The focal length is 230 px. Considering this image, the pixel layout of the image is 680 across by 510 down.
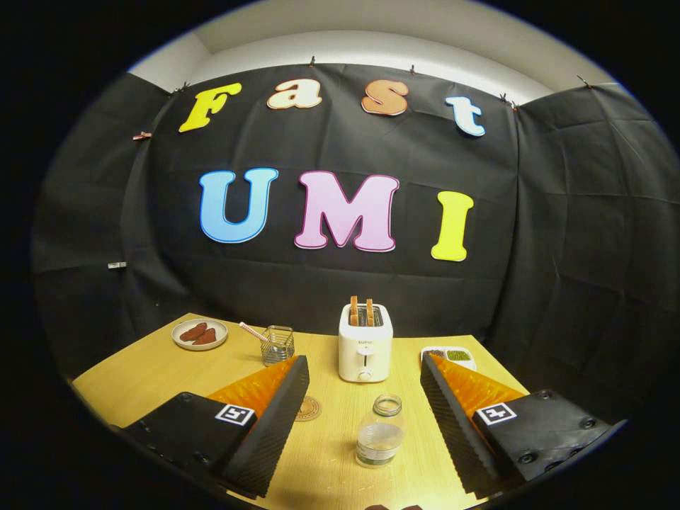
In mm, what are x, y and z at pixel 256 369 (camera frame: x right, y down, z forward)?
(-233, 340, 517)

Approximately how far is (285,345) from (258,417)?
503mm

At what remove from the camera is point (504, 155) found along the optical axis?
791 mm

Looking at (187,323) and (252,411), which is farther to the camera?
(187,323)

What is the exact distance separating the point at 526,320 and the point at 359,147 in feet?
3.576

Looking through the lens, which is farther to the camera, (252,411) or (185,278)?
(185,278)

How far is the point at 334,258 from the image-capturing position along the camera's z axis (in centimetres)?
80.3

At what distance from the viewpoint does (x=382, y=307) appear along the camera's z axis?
621mm

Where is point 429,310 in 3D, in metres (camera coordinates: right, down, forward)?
(0.342, 0.246, 0.824)

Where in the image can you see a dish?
(448,355)

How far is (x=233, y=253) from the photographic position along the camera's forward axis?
821mm

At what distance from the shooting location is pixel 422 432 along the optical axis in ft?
0.978

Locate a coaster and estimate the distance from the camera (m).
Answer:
[307, 409], 0.377 m

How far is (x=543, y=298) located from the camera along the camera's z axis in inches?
26.79

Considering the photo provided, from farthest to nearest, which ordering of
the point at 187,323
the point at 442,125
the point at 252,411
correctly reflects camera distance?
the point at 442,125
the point at 187,323
the point at 252,411

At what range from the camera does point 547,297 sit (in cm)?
66.6

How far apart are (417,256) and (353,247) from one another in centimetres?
23.7

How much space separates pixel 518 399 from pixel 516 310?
103.7cm

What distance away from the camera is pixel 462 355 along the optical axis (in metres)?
0.557
